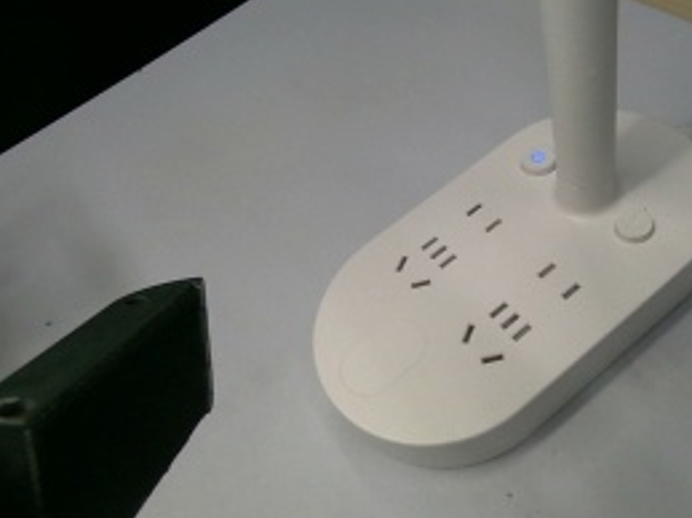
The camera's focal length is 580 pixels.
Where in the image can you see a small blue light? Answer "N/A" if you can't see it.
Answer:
538,161
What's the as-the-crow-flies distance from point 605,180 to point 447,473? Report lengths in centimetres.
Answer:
12 centimetres
